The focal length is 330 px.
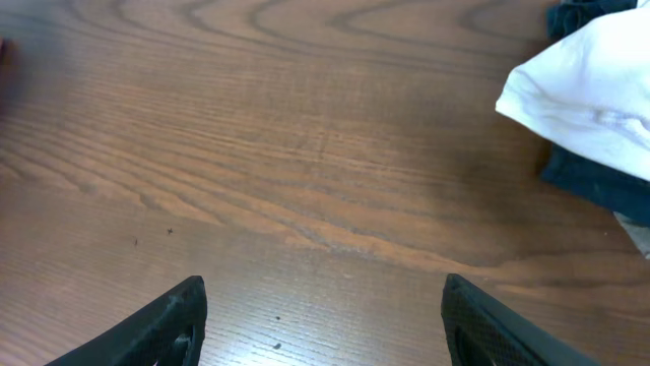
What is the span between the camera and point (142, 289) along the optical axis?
316 mm

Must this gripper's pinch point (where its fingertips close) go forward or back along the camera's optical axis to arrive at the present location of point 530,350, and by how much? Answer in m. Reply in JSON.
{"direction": "back", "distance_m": 0.038}

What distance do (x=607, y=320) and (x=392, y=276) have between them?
160 mm

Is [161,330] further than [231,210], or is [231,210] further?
[231,210]

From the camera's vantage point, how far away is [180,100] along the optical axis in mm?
375

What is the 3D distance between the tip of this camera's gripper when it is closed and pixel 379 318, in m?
0.200

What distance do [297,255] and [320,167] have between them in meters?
0.087

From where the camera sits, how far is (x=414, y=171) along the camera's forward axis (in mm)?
303

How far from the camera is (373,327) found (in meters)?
0.271

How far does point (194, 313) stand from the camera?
88mm

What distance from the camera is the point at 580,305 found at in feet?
0.820

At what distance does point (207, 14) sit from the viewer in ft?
1.330

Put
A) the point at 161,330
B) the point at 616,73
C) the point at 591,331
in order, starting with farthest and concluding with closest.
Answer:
the point at 591,331, the point at 616,73, the point at 161,330

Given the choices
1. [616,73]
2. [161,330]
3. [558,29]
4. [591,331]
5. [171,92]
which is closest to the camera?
[161,330]

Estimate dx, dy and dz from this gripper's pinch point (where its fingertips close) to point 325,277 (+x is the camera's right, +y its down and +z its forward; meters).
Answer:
(0.003, 0.049, 0.195)

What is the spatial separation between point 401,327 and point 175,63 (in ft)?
1.232

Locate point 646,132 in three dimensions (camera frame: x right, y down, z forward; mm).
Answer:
(214, -32, 216)

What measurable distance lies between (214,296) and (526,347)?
28.9 centimetres

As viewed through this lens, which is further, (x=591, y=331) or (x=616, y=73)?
(x=591, y=331)

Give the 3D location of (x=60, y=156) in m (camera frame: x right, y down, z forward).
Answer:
(-0.306, -0.030, 0.382)

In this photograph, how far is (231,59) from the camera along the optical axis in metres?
0.378

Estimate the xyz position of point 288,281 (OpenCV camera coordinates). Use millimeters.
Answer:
(-29, 89, 294)

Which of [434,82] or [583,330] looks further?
[434,82]

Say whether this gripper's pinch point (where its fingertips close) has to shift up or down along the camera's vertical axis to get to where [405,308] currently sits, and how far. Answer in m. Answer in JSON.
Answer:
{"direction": "down", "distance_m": 0.070}

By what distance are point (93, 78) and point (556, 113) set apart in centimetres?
49.7

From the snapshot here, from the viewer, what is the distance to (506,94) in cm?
28.0

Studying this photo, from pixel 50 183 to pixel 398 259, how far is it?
15.44 inches
